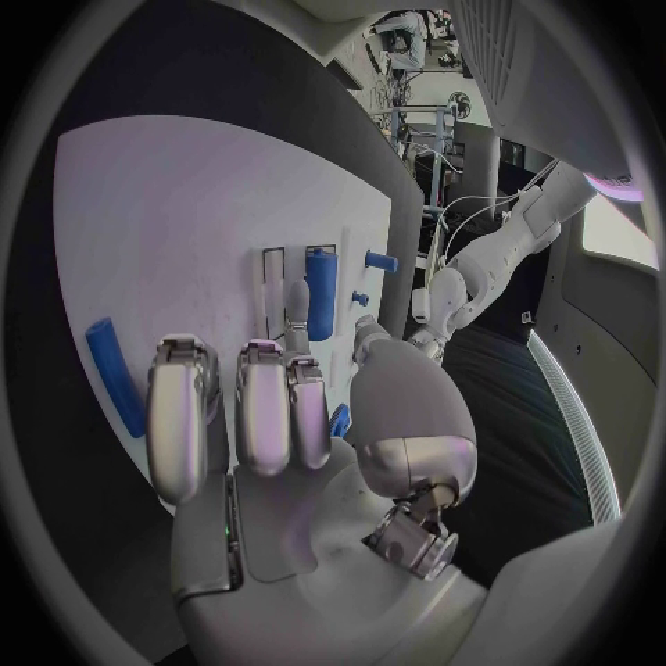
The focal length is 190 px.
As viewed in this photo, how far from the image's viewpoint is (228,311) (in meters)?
0.112

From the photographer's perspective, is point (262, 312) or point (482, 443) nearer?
point (262, 312)

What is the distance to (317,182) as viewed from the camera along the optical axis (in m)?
0.150

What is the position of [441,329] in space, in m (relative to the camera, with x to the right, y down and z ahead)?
(0.220, -0.005, 0.324)

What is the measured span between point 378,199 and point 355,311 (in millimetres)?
147

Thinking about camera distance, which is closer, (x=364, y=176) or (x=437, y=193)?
(x=364, y=176)

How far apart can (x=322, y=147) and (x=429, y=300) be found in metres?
0.285

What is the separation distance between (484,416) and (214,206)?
1.599m

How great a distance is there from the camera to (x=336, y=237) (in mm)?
192

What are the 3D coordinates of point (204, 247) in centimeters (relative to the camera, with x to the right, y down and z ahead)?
(-7.1, -3.9, 8.9)

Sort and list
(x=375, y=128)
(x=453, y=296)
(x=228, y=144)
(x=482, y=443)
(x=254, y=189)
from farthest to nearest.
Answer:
(x=482, y=443) > (x=453, y=296) > (x=375, y=128) > (x=254, y=189) > (x=228, y=144)

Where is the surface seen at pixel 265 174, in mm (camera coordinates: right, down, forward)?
(-44, -89, 109)

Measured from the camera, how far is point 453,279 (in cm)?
30.0

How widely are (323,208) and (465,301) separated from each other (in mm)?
306

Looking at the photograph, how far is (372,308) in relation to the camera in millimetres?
330

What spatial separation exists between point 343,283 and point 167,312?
180 mm

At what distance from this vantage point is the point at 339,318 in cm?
23.7

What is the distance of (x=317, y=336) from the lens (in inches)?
6.46

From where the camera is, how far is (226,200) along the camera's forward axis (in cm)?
9.3

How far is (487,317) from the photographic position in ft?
7.314

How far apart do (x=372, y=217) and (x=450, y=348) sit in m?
2.087

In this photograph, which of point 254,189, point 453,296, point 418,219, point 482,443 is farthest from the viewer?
point 482,443
